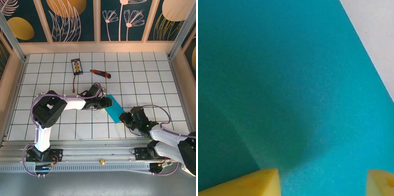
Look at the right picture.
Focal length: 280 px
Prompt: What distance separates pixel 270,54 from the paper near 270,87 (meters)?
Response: approx 0.011 meters

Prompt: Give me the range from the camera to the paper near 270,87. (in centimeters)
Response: It's 9.1 centimeters away.

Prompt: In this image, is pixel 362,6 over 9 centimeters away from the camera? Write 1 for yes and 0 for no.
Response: 1

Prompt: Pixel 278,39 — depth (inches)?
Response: Approximately 3.5 inches.

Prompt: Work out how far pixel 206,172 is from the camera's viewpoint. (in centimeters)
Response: It's 8.2 centimeters away.

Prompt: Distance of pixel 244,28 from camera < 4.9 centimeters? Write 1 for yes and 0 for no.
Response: 0

